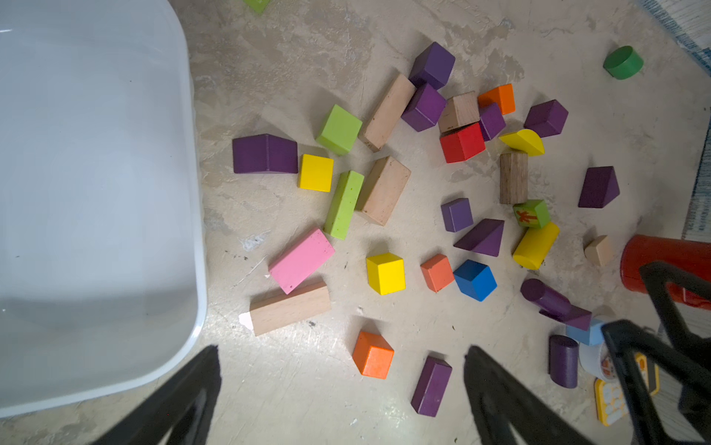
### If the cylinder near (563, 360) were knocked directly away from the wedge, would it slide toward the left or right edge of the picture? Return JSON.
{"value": "right"}

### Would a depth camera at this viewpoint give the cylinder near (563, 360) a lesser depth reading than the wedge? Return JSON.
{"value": "no"}

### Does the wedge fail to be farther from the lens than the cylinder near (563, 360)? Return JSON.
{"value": "yes"}

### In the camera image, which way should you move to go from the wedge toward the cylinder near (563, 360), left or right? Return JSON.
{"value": "right"}

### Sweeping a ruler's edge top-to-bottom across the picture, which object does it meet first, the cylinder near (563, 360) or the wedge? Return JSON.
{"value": "the wedge"}

